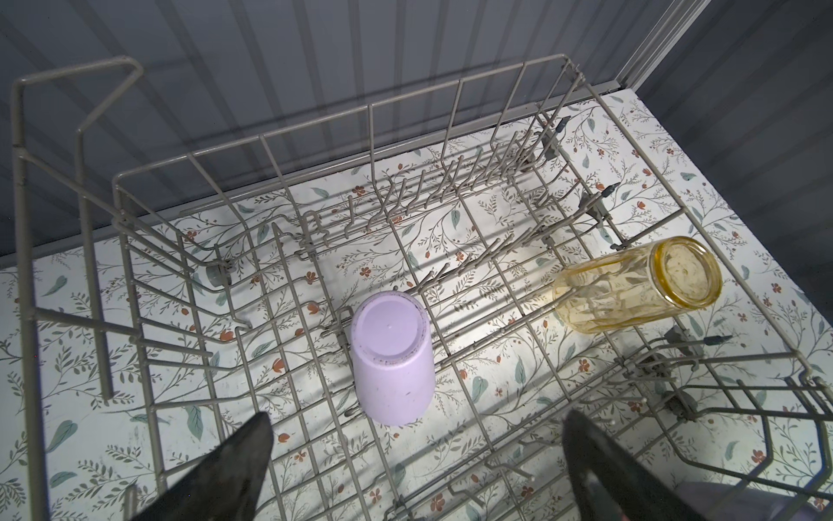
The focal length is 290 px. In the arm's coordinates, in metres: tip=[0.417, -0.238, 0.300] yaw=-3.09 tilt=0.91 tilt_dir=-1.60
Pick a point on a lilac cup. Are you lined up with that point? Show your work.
Lilac cup: pixel (392, 357)
Spot straight below the gripper: (397, 412)
Gap right in the image ~ -0.006 m
Gap up in the image ~ 0.033 m
Image right, in the arm's axes = (cos(yaw), sin(yaw)) = (cos(-3.09), sin(-3.09)) = (-0.999, -0.052)
Image up, in the arm's axes = (-sin(yaw), cos(yaw)) = (0.052, -0.999)
Move = gap right * image right + gap up * image up = -0.006 * (-0.999, -0.052) + 0.033 * (0.052, -0.999) = (0.008, -0.033) m
Goal = tip + move = (0.417, -0.238) + (0.008, -0.033) = (0.425, -0.271) m
Distance to move = sqrt(0.008**2 + (-0.033)**2) = 0.034 m
Lined up (within 0.02 m)? 0.034 >= 0.02, so no
